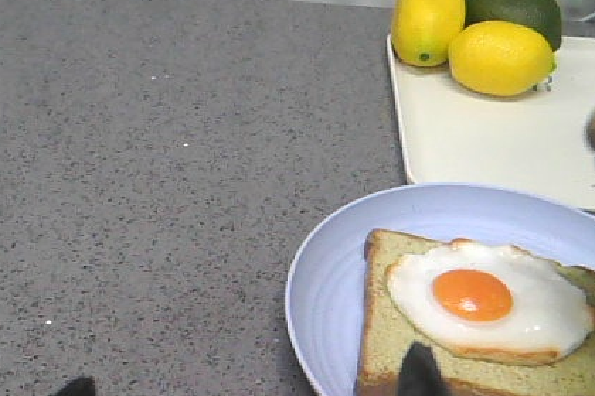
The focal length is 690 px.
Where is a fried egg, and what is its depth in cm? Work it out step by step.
Location: (493, 303)
Edge pixels: (387, 286), (593, 316)
Size in the image = √((593 - 387)² + (316 - 286)²) = 208 px
Physical size ≈ 10.4 cm
Depth = focal length · physical size / size in the image = 690 · 10.4 / 208 = 34.5 cm
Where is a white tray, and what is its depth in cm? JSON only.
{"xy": [524, 143], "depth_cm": 53.5}
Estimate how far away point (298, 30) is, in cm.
66.6
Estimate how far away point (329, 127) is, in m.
0.540
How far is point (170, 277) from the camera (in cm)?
41.0
